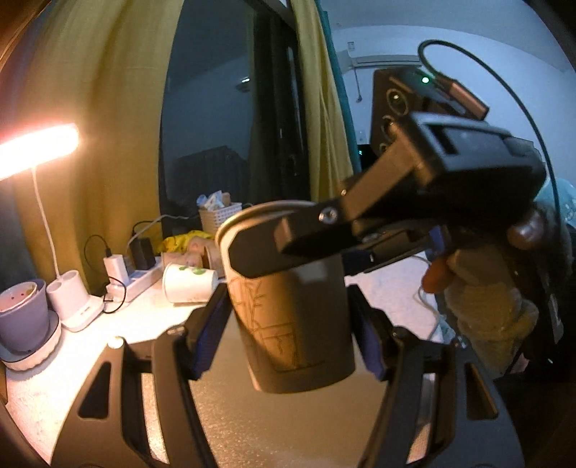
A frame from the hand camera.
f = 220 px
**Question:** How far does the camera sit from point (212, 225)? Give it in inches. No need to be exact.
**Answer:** I'd estimate 23 in.

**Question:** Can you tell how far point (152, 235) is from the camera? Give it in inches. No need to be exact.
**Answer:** Maybe 18 in.

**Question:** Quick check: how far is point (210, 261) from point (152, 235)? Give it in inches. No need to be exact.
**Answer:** roughly 8 in

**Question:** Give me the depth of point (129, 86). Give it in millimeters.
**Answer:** Looks like 302 mm.

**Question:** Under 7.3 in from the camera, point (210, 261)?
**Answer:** No

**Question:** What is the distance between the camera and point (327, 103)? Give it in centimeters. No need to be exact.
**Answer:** Estimated at 114 cm.

